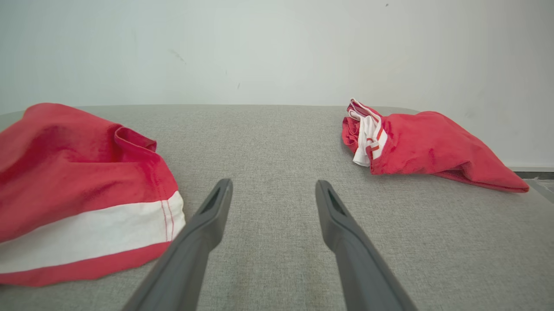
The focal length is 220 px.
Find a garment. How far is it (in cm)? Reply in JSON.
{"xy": [78, 172], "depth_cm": 17.3}
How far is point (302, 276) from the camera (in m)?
0.17
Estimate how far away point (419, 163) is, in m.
0.23
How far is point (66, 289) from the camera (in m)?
0.15
